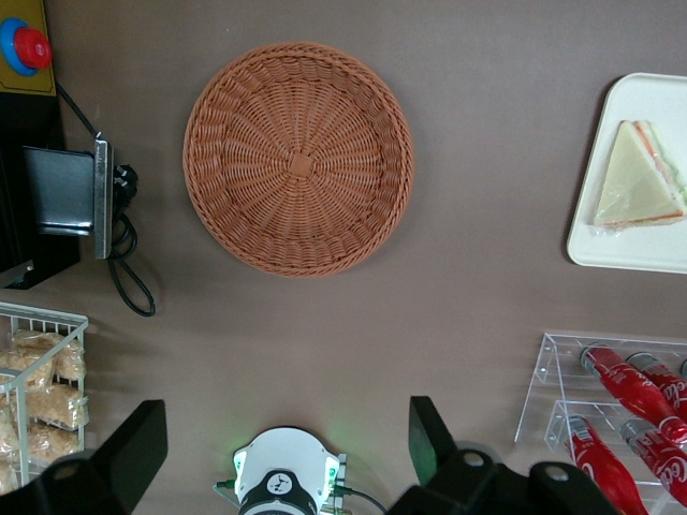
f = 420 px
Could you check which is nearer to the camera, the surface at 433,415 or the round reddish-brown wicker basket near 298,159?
the surface at 433,415
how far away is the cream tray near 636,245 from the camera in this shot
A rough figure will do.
0.62 m
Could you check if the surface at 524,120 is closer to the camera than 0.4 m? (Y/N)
N
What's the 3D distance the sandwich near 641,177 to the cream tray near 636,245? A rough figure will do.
0.11 m
